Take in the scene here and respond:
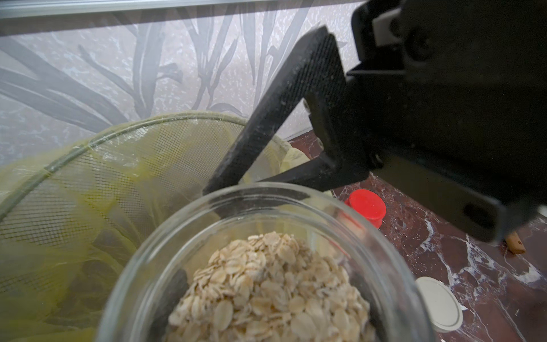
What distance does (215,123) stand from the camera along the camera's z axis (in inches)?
10.08

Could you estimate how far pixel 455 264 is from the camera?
416mm

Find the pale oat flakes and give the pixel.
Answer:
[266,281]

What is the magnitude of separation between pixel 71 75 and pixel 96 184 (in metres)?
0.219

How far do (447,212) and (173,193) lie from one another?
0.326m

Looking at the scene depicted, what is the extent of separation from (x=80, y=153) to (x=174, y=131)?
96 millimetres

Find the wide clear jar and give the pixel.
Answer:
(139, 266)

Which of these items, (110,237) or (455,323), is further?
(455,323)

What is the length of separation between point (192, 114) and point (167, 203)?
14.3 centimetres

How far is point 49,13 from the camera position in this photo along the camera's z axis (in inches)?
9.61

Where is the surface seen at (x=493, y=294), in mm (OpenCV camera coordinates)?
(437, 231, 378)

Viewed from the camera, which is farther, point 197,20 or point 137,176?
point 197,20

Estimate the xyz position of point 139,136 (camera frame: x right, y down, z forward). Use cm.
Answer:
(-16.5, -3.9, 23.9)

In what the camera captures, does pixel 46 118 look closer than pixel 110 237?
No

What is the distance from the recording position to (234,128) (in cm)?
25.3

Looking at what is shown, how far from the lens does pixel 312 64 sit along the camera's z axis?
6.9 centimetres

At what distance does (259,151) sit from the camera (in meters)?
0.077

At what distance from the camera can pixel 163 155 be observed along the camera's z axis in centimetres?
26.8

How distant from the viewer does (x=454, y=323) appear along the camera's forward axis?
0.346 meters
